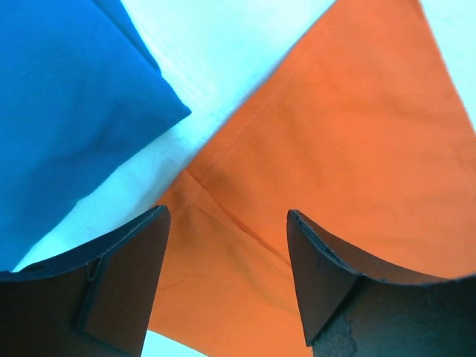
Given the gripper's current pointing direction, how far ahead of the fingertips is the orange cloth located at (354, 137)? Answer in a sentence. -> The fingertips would come level with the orange cloth located at (354, 137) after a forward move of 10.5 cm.
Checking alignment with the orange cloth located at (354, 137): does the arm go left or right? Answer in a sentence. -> Aligning the TCP with the orange cloth located at (354, 137) requires a shift to the right.
